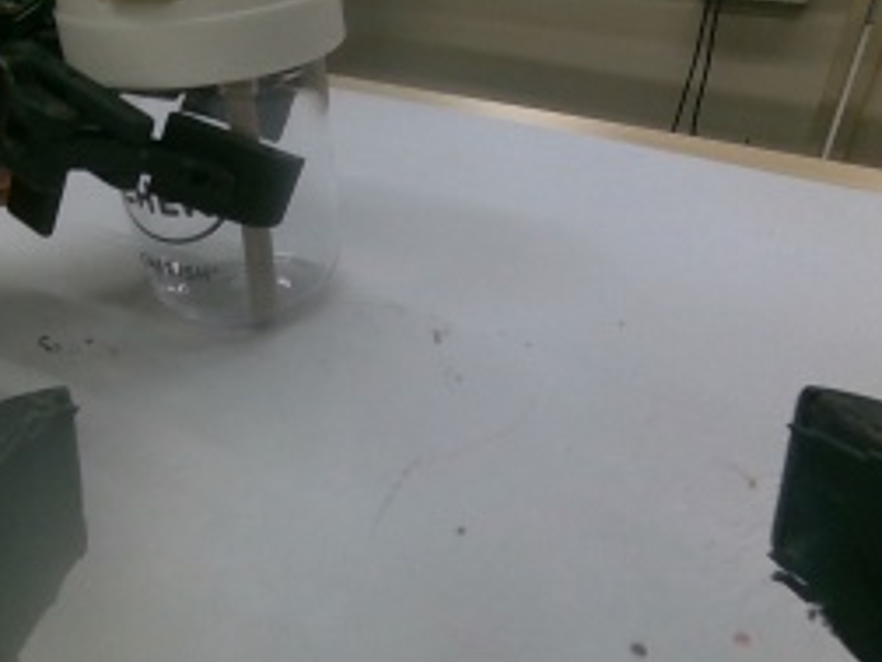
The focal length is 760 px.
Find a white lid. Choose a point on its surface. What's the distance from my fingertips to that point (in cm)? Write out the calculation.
Where the fingertips would meet: pixel (419, 411), depth ≈ 11.2 cm
White lid: pixel (176, 15), depth ≈ 19.3 cm
Ahead = object depth − fingertip depth = 19.3 − 11.2 = 8.1 cm
Right of the fingertips ≈ -5.5 cm
Down from the fingertips ≈ -9.6 cm
Straight-line distance = √(ahead² + right² + down²) = √(8.1² + (-5.5)² + (-9.6)²) = 13.7 cm
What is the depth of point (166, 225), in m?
0.240
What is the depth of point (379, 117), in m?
0.454
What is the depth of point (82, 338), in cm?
25.9
